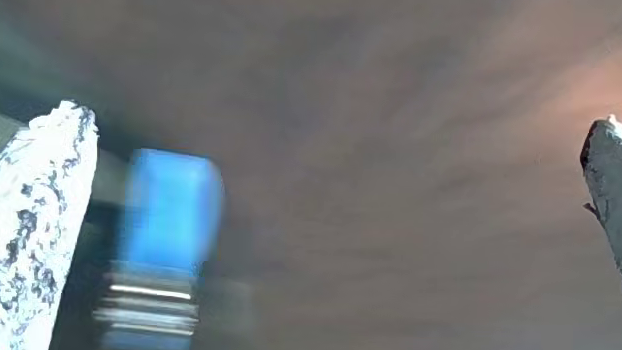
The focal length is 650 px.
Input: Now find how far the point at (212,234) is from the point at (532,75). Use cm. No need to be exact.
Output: My estimate is 18cm.
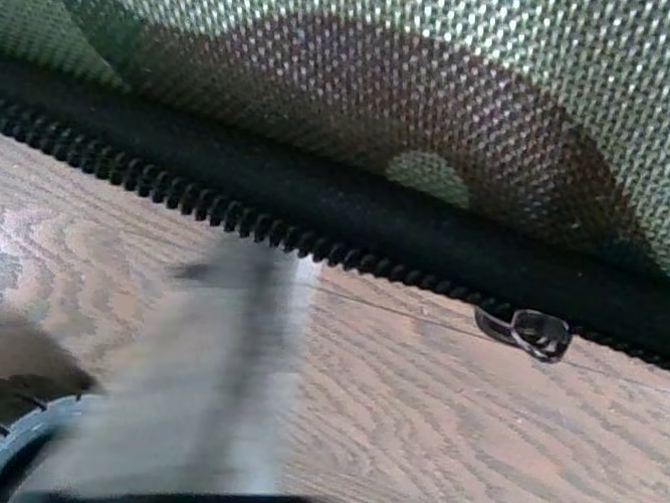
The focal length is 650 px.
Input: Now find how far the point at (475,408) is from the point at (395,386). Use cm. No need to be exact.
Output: My estimate is 4cm.
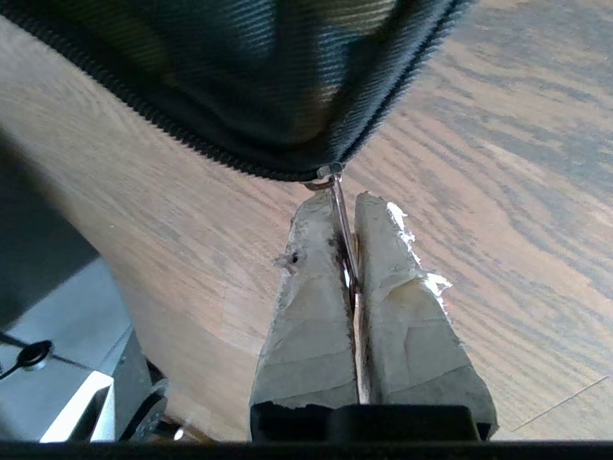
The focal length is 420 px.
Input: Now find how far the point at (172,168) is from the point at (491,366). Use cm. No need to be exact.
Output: My estimate is 34cm.
